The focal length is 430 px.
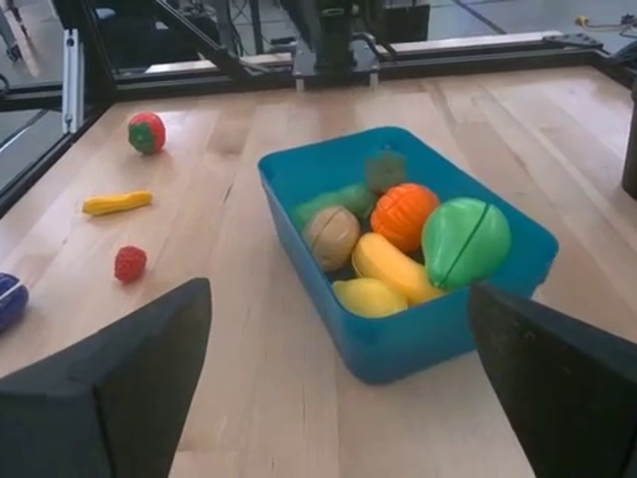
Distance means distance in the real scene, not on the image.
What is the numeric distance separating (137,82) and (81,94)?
101mm

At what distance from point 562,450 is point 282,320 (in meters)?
0.232

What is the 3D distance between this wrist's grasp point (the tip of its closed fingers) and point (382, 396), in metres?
0.159

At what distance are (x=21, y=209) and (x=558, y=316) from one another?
0.510 metres

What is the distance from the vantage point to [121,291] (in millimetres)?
331

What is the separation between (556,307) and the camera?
0.964 ft

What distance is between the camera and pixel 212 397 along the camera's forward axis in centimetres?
25.4

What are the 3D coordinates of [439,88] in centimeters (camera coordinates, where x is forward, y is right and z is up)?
(62.3, 17.2, 21.5)

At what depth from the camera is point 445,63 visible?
0.658 meters

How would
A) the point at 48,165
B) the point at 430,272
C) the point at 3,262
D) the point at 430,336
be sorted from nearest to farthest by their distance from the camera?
the point at 430,336
the point at 430,272
the point at 3,262
the point at 48,165

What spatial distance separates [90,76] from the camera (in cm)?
64.7

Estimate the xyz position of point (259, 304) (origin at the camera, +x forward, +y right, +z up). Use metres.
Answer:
(0.312, -0.043, -0.047)

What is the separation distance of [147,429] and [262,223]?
0.321 meters

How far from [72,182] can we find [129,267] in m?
0.220

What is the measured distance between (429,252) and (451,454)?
0.109 m

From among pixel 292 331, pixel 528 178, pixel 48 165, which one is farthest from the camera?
pixel 48 165

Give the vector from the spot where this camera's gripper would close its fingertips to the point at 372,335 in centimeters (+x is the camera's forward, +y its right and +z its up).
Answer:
(10.3, 2.0, -2.9)

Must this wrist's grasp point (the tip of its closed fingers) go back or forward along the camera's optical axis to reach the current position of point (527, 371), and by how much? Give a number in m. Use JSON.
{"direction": "back", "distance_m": 0.023}

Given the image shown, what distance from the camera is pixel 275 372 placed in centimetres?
26.6

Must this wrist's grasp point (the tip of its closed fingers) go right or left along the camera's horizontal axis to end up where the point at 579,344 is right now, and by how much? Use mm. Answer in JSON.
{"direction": "right", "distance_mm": 38}

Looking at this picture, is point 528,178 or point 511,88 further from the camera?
point 511,88

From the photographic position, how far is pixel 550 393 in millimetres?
81

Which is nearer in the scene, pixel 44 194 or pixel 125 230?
pixel 125 230

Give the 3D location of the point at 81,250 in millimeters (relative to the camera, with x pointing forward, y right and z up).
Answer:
(377, -212, -10)

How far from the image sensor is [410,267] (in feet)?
0.919

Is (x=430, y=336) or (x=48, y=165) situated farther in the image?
(x=48, y=165)

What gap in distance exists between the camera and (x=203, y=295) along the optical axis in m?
0.097
